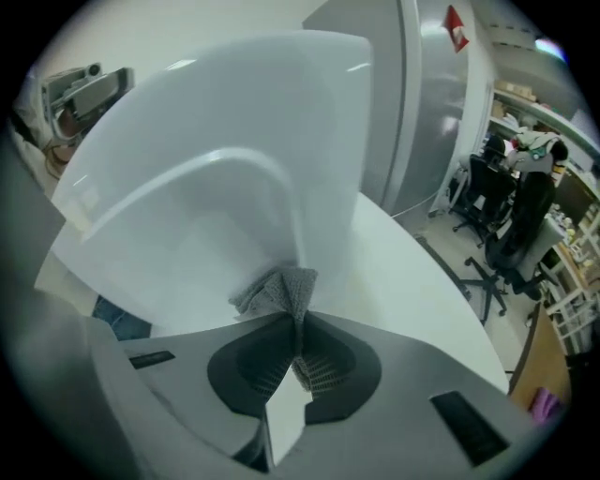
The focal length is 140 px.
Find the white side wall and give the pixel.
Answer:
(234,130)

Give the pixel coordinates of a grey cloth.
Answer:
(275, 290)

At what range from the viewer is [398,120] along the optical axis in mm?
360
